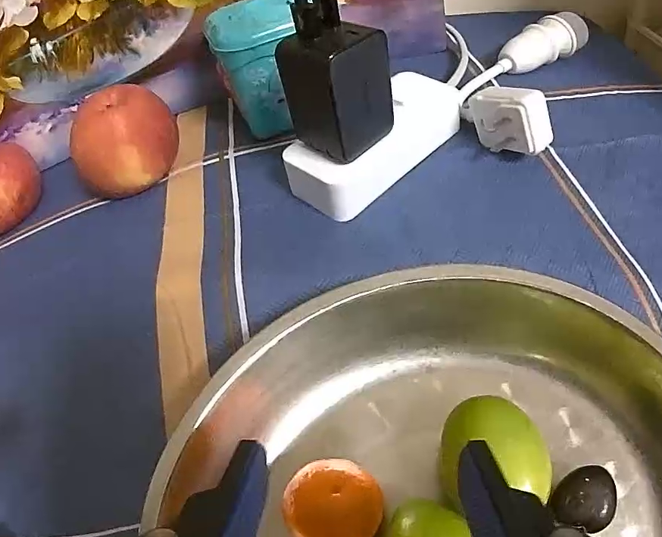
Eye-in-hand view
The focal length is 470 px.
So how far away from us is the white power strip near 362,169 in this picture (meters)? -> 0.243m
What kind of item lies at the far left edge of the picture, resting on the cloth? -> It is a round, reddish fruit that resembles a peach.
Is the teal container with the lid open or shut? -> Shut
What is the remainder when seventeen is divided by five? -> The remainder is two.
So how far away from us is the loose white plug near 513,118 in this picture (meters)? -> 0.242m
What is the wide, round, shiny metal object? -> A metal bowl or basin
